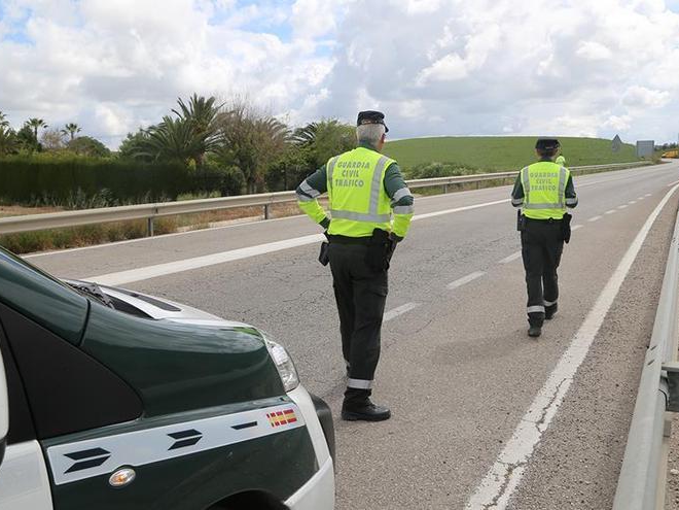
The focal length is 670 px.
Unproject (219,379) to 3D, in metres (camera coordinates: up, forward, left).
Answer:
(-0.37, 2.01, 0.36)

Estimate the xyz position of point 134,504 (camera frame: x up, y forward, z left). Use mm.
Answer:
(-627, 1678, 517)

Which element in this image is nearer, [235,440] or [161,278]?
[235,440]

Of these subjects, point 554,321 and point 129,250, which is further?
point 129,250

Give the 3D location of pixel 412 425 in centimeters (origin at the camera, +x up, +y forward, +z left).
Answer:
(-111, 440, -47)

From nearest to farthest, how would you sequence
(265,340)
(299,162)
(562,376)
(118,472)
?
(118,472) → (265,340) → (562,376) → (299,162)

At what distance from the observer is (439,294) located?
27.2 feet

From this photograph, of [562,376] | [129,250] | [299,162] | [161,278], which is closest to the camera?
[562,376]

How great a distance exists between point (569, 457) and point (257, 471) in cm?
256

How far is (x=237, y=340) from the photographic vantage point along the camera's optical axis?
217 centimetres

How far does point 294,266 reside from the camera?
9706mm

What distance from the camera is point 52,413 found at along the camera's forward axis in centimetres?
159

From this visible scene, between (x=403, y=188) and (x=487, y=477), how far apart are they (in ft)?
5.88

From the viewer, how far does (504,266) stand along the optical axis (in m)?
10.4

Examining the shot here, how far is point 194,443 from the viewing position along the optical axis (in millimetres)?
1858

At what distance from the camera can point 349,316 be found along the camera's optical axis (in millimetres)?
4780

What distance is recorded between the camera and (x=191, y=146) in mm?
29389

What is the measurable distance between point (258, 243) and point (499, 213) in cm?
875

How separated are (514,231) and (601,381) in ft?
31.4

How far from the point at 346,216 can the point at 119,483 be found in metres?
2.97

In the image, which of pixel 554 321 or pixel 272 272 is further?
pixel 272 272

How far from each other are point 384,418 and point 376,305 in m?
0.76

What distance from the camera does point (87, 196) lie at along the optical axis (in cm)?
2730
